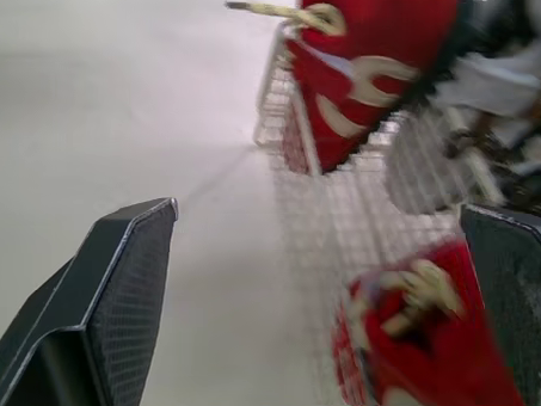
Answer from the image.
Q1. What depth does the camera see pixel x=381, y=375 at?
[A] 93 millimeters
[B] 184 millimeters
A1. B

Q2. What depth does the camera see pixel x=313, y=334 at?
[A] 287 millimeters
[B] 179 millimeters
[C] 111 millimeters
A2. A

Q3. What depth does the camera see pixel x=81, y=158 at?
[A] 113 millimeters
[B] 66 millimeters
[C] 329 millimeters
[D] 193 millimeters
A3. C

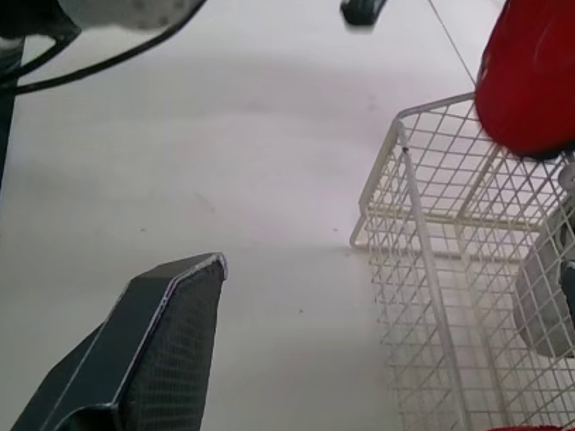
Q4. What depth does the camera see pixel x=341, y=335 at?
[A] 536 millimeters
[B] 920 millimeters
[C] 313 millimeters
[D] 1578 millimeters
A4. C

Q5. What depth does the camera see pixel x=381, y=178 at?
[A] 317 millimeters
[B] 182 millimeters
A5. A

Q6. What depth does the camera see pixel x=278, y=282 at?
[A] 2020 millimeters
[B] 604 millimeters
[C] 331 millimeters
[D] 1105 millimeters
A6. C

